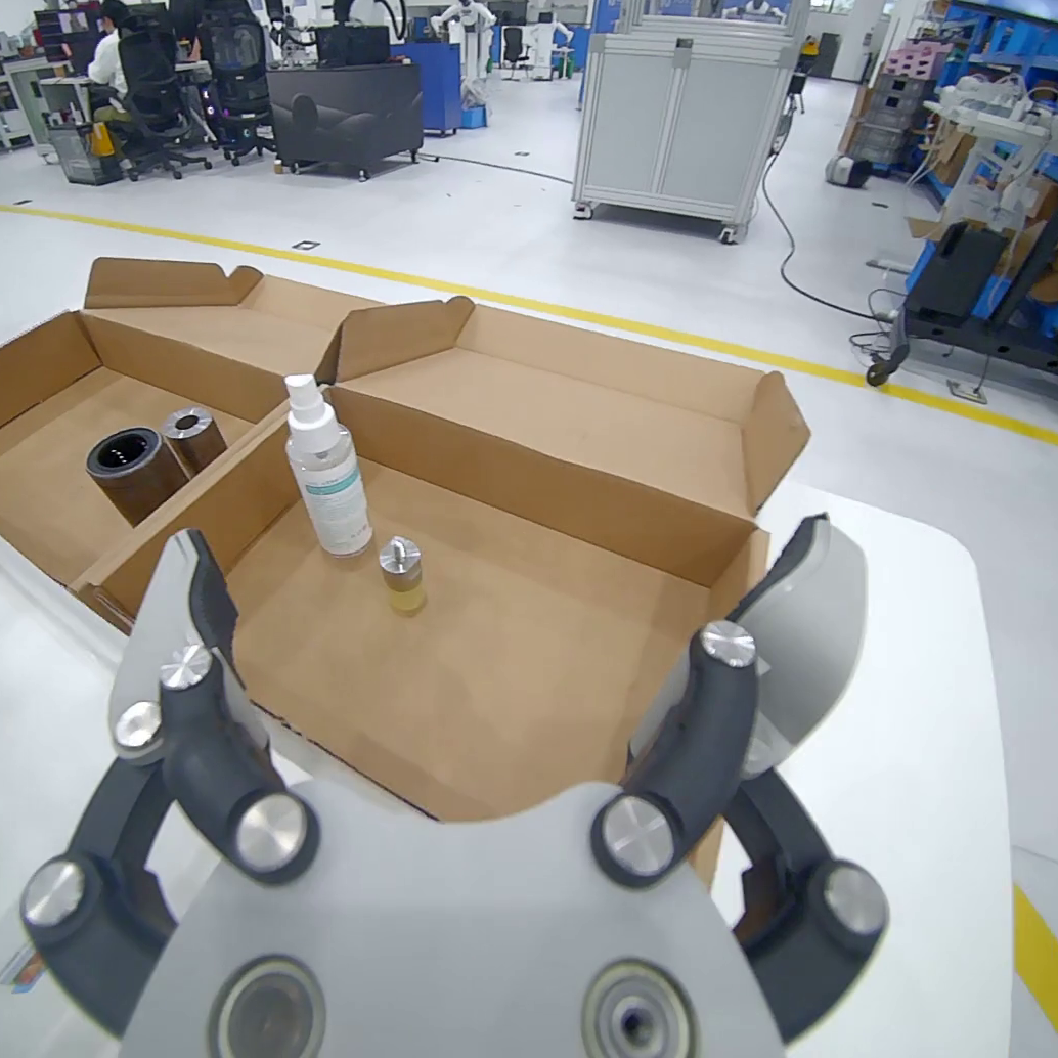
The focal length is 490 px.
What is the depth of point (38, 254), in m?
2.572
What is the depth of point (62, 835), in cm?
24.1
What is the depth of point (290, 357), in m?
0.442
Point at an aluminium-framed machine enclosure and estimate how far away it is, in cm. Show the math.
Position in the image: (687, 102)
Endpoints: (585, 78), (782, 112)
Apparent size = √((782 - 585)² + (112 - 78)²) = 200 px
Physical size ≈ 99.7 cm
Distance = focal length × physical size / apparent size = 490 × 99.7 / 200 = 244.3 cm
